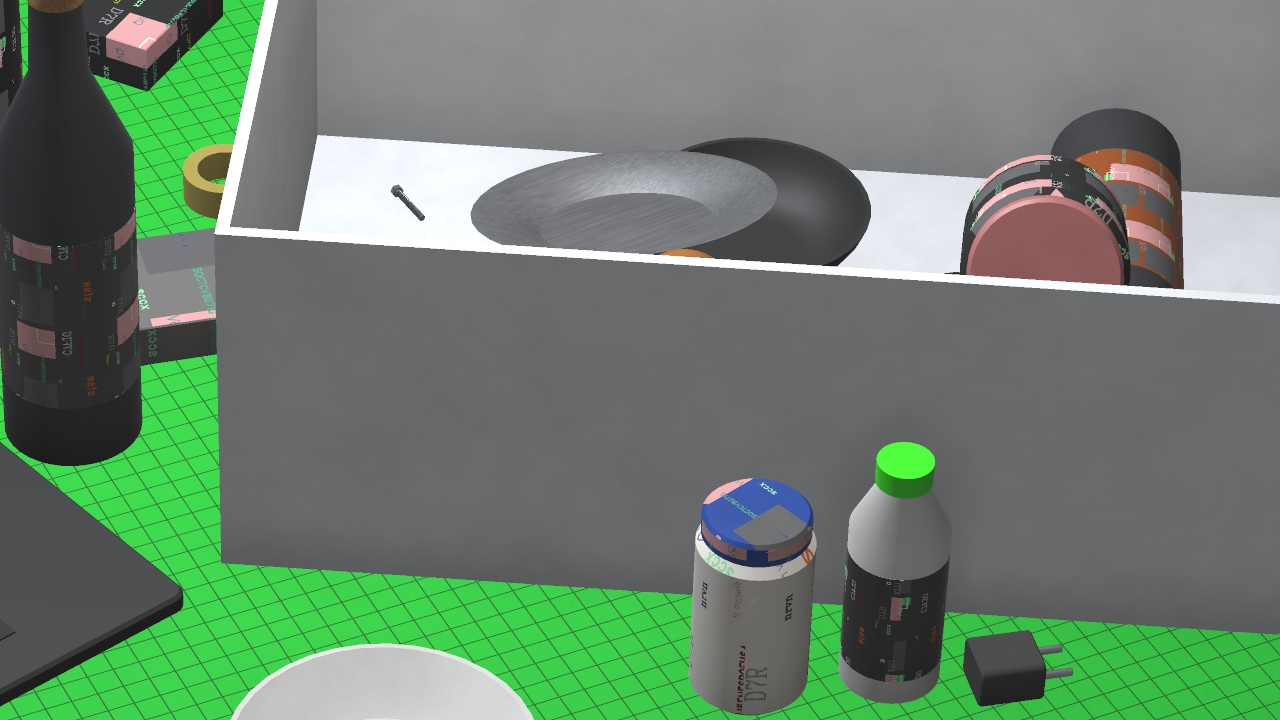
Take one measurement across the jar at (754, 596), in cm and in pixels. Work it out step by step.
True span ≈ 6.1 cm
Endpoints: (693, 593), (812, 599)
Apparent span = √((812 − 693)² + (599 − 593)²) = 119 px
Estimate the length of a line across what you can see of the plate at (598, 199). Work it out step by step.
True span ≈ 17.0 cm
Endpoints: (482, 194), (771, 207)
Apparent span = √((771 − 482)² + (207 − 194)²) = 289 px
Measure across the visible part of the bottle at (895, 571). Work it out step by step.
True span ≈ 5.2 cm
Endpoints: (846, 568), (947, 576)
Apparent span = √((947 − 846)² + (576 − 568)²) = 101 px
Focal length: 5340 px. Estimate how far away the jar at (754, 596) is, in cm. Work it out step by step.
Distance = focal length × true span / apparent span = 5340 × 6.1 / 119 = 273.7 cm
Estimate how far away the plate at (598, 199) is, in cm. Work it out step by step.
Distance = focal length × true span / apparent span = 5340 × 17.0 / 289 = 314.1 cm
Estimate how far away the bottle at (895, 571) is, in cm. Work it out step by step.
Distance = focal length × true span / apparent span = 5340 × 5.2 / 101 = 274.9 cm
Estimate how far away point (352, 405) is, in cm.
279.0
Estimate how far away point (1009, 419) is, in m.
2.77
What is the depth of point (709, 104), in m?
3.14
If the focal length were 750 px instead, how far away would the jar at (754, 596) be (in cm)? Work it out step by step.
Distance = focal length × true span / apparent span = 750 × 6.1 / 119 = 38.4 cm
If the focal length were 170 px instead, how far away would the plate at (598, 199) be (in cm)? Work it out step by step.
Distance = focal length × true span / apparent span = 170 × 17.0 / 289 = 10.0 cm
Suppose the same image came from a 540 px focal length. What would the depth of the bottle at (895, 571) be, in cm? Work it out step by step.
Distance = focal length × true span / apparent span = 540 × 5.2 / 101 = 27.8 cm
